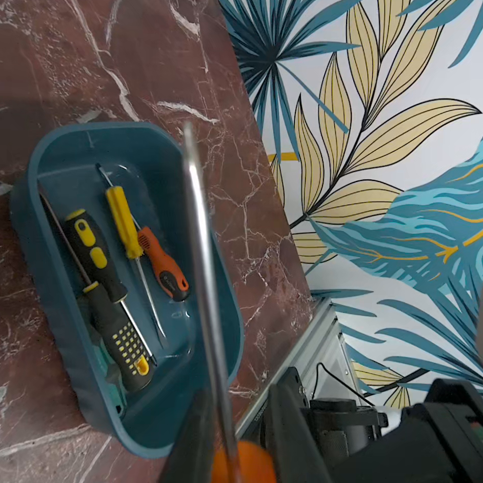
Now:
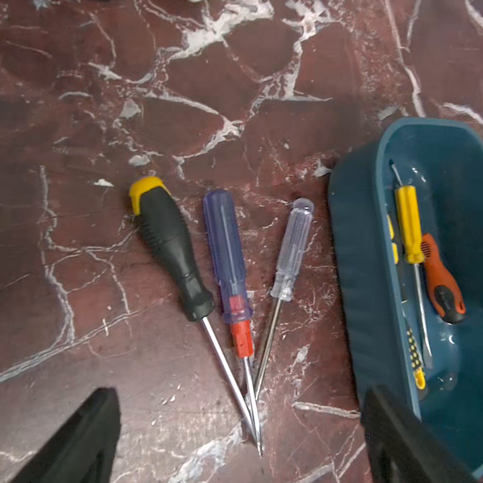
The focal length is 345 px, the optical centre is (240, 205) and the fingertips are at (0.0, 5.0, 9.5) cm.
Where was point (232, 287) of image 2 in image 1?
out of view
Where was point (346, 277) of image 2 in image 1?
[43, 298]
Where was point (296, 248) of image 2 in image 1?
out of view
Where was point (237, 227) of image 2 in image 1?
out of view
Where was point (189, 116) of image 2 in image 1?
out of view
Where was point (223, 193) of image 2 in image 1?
out of view
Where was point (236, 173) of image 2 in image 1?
out of view
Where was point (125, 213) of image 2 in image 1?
out of view
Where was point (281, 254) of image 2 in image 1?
out of view
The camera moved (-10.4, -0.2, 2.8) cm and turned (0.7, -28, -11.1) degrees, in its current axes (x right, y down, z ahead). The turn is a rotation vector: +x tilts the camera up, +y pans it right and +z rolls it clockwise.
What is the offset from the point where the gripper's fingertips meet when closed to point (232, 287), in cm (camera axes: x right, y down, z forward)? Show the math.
Match in image 1: out of view, so can't triangulate
Estimated depth ≈ 22.4 cm
Right of the camera ≈ -0.5 cm
Down from the camera ≈ 5.0 cm
Offset = (right, down, depth) - fingertips = (-0.5, 5.0, 22.4) - (0.0, 5.0, 9.5) = (-0.5, 0.0, 12.9) cm
Would closing now pinch that exact spot? no
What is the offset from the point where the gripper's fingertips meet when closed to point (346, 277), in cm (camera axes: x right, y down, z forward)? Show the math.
Match in image 1: (43, 298)
Lens distortion: small
With the camera's turn undone = (43, 298) rotated by (-0.7, 28, 11.1) degrees = (216, 270)
Parallax in x = 216 - 346 = -130 px
Pixels from centre = 216 - 240 = -24 px
Depth = (focal length × move right - pixels from centre × move ahead) / parallax = (345 × (-10.4) - (-24) × 2.8) / (-130) = (-3588 - (-67.2)) / (-130) = -3520.8 / (-130) = 27.1 cm
Right of the camera ≈ 8.4 cm
Down from the camera ≈ 5.3 cm
Offset = (right, down, depth) - fingertips = (8.4, 5.3, 27.1) - (0.0, 5.0, 9.5) = (8.4, 0.3, 17.6) cm
Would closing now pinch that exact spot? no
